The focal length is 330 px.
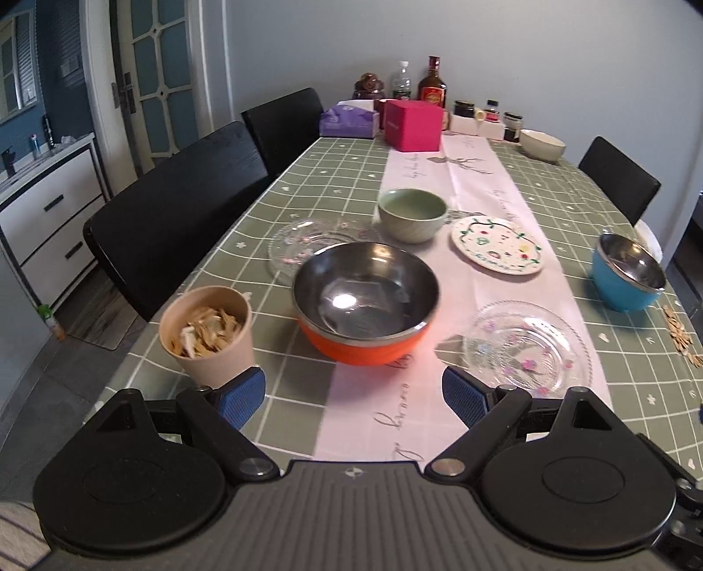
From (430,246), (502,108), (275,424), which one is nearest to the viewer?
(275,424)

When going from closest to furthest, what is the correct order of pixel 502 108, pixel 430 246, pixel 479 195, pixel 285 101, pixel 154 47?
pixel 430 246, pixel 479 195, pixel 285 101, pixel 502 108, pixel 154 47

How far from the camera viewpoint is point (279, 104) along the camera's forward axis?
2.392 ft

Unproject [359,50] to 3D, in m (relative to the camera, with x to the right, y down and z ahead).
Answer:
(0.023, -0.814, 0.880)

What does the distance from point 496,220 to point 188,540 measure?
53.7cm

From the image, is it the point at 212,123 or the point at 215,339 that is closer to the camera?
the point at 215,339

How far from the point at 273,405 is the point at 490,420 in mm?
222

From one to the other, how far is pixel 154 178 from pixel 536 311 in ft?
1.74

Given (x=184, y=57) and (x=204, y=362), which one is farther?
(x=184, y=57)

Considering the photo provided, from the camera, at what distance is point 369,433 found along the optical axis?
0.25m

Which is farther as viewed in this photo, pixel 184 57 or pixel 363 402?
pixel 184 57

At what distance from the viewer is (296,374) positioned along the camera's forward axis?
0.29m

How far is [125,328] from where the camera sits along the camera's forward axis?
1.23 metres

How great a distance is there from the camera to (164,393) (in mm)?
262

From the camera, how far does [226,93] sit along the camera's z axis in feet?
3.42

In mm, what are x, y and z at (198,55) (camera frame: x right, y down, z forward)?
(-600, -928, 921)

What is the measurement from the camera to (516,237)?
1.493ft

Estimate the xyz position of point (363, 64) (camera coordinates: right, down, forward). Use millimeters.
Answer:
(38, -773, 913)

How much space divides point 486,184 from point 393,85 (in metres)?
0.58

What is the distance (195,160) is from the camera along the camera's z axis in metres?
0.46

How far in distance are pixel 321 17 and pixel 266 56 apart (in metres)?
0.25

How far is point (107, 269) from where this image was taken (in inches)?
11.15

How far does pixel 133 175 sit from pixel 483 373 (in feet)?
6.62
